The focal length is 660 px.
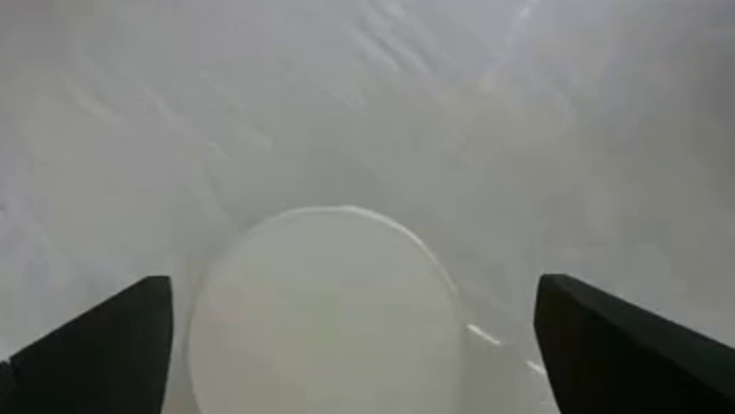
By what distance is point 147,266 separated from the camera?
0.166 m

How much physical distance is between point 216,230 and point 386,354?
0.286 ft

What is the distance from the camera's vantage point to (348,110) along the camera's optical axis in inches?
6.94

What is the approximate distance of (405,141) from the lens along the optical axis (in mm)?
175

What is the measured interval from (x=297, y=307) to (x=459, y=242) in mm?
84

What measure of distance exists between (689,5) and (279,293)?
15.3 cm

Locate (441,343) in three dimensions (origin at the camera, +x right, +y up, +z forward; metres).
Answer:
(0.010, -0.019, 0.094)

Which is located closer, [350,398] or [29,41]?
[350,398]

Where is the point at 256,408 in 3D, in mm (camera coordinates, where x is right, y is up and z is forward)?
(-15, -27, 89)

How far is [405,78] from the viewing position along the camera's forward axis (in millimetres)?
179

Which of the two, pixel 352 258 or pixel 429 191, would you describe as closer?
pixel 352 258

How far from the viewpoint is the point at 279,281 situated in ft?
0.306

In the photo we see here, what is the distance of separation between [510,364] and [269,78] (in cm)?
9.6

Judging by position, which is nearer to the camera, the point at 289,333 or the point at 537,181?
the point at 289,333

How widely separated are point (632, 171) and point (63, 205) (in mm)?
148

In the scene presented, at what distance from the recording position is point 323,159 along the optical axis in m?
0.173

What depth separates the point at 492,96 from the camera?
0.179 metres

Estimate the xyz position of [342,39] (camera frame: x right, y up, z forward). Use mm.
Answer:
(-7, 46, 181)

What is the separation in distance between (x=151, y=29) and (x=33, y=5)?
1.46 inches

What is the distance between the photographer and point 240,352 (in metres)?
0.091

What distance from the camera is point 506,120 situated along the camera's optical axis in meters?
0.177
